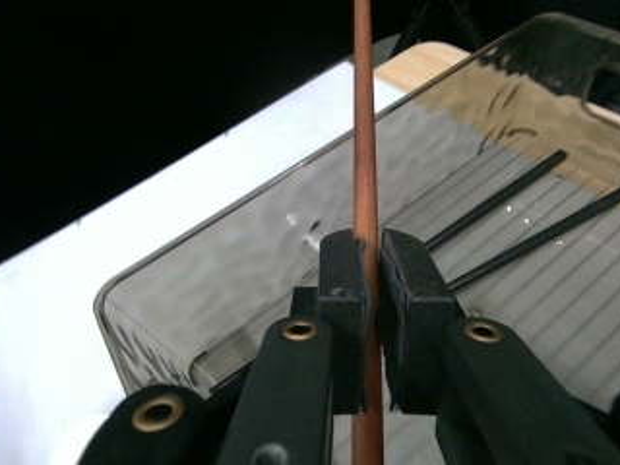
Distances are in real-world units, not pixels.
The distance separating point <2, 274> and point <62, 409> is roughly 12.1 cm.
The range from the camera to point <49, 338> is 24.6 cm.
Going straight from point <562, 214> to point <297, 421> covers 22.6 cm.
The estimated depth of point <297, 421> from the camera is 5.1 cm.
The depth of point <601, 334> is 18.2 cm.
Measured from the camera, the closer of point <2, 274> and point <62, 409> is point <62, 409>.
In camera coordinates, point <562, 214> has a depth of 22.5 cm.
Point <555, 72> appears at a camera distance of 23.4 cm.
